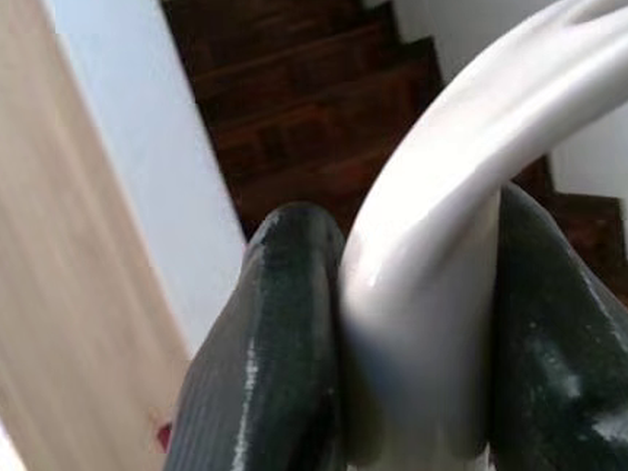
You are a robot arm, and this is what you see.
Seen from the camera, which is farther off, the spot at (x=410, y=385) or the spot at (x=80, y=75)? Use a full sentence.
Given the spot at (x=410, y=385) and the spot at (x=80, y=75), the farther one from the lens is the spot at (x=80, y=75).
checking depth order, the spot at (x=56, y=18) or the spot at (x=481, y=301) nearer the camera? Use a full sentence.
Between the spot at (x=56, y=18) and the spot at (x=481, y=301), the one closer to the camera is the spot at (x=481, y=301).
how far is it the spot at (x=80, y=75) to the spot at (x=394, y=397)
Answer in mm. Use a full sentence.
The spot at (x=80, y=75) and the spot at (x=394, y=397) are 888 mm apart.
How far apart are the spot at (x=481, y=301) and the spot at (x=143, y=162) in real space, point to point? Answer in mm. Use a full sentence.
The distance of the spot at (x=481, y=301) from the spot at (x=143, y=162) is about 862 mm.
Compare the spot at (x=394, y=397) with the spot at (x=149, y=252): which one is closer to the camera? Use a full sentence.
Of the two, the spot at (x=394, y=397) and the spot at (x=149, y=252), the one nearest the camera is the spot at (x=394, y=397).
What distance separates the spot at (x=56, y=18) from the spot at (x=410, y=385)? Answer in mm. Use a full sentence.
The direct distance between the spot at (x=56, y=18) and the spot at (x=410, y=385) works out to 913 mm.
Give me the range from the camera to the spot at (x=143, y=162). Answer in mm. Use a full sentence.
The distance from the camera to the spot at (x=143, y=162) is 875 mm.
